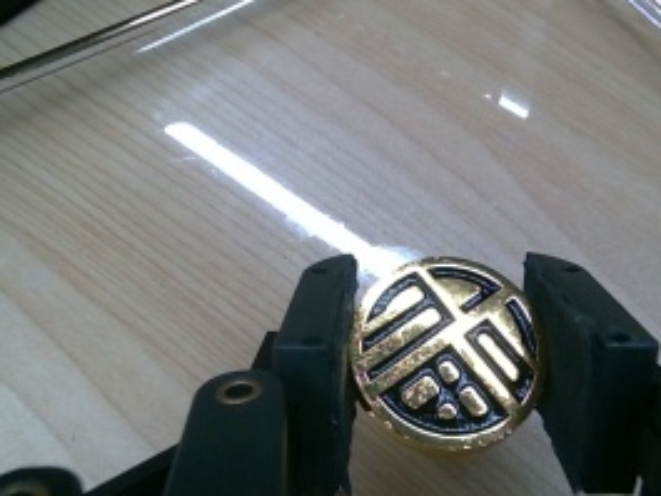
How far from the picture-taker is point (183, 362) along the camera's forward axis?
13.0 cm

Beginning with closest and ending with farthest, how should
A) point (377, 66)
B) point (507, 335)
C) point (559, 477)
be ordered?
point (507, 335) < point (559, 477) < point (377, 66)

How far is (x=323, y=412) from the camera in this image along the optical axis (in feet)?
0.23

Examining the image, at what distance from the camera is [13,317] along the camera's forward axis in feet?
0.45

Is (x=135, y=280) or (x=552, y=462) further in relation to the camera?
(x=135, y=280)

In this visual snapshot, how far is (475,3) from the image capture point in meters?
0.17

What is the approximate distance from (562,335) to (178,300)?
9.2 centimetres

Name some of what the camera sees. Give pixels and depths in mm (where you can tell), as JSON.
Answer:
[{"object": "round gold-and-black knob", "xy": [445, 355], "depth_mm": 75}, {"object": "clear lid", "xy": [240, 120]}]

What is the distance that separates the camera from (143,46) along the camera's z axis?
166 mm

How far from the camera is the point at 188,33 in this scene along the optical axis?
16.8 cm

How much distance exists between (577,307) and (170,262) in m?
0.10

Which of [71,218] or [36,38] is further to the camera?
[36,38]

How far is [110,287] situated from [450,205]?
88mm

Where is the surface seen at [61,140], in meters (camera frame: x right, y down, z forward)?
(-0.071, -0.029, 0.155)

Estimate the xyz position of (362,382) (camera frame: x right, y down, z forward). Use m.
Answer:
(0.005, 0.019, 0.076)

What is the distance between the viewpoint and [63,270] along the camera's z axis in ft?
0.46

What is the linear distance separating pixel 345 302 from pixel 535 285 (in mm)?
33

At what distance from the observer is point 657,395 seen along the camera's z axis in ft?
0.21
